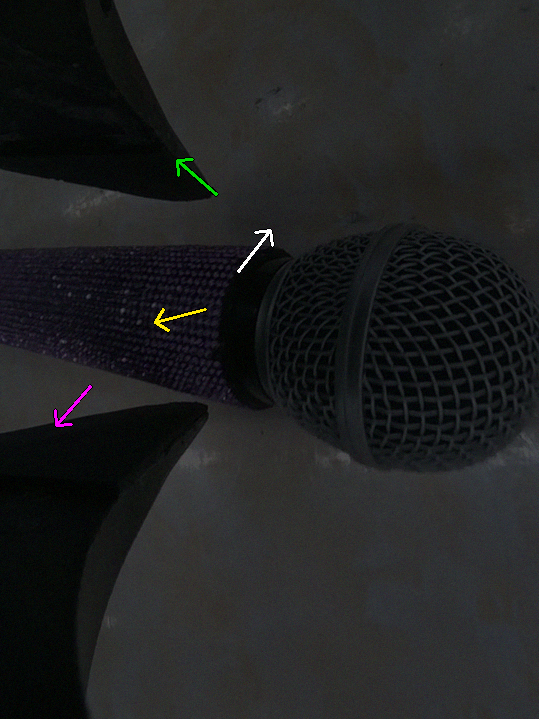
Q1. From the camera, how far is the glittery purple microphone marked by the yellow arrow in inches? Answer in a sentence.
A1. From the look of it, the glittery purple microphone marked by the yellow arrow is 5 in from the camera.

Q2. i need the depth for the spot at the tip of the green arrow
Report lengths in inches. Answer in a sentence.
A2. The distance between the lens and the spot at the tip of the green arrow is 4 in.

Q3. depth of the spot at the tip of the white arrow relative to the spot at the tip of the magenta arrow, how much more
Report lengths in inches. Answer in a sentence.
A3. The range offset of the spot at the tip of the white arrow beyond the spot at the tip of the magenta arrow is 1 in.

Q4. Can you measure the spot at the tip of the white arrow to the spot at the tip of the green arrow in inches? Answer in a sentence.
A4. The distance of the spot at the tip of the white arrow from the spot at the tip of the green arrow is about 2 in.

